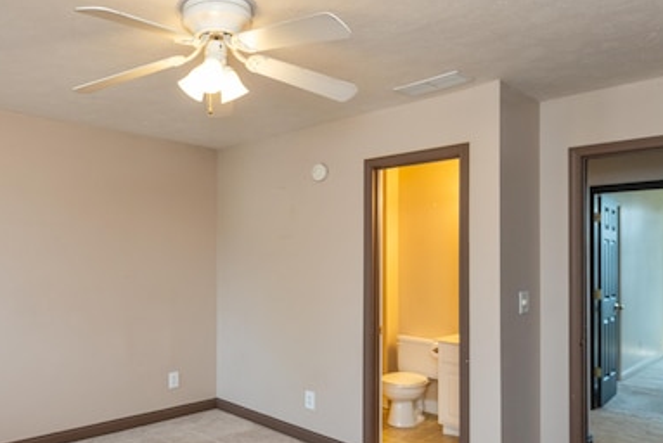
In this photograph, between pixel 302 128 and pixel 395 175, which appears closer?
pixel 302 128

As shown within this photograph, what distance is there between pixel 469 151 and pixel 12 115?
3008 millimetres

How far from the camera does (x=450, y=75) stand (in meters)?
3.08

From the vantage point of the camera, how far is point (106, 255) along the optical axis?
4.04 metres

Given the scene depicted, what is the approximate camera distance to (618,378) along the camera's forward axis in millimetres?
6365

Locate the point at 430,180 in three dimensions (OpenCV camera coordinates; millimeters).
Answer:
(838, -349, 5017)

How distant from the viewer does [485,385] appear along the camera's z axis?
3.21 m

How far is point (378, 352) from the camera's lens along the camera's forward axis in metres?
3.77

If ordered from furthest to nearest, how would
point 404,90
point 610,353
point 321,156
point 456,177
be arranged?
point 610,353 > point 456,177 > point 321,156 > point 404,90

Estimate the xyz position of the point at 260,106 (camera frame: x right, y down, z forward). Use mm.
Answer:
(-477, -750, 3561)

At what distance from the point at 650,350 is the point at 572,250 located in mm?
5273

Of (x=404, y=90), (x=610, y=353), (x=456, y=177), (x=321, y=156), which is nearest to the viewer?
(x=404, y=90)

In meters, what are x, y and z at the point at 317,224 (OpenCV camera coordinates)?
(-0.12, 0.02, 4.10)

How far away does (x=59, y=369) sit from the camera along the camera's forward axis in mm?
3705

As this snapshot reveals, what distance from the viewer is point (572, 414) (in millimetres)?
3472

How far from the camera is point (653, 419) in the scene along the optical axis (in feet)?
16.7

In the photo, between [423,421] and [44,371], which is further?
[423,421]

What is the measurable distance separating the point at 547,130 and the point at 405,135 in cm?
85

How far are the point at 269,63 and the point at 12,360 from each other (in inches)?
113

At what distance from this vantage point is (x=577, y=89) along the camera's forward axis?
3434 millimetres

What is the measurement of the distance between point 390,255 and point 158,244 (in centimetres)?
212

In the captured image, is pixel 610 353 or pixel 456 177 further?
pixel 610 353

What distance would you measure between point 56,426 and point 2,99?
2343 millimetres
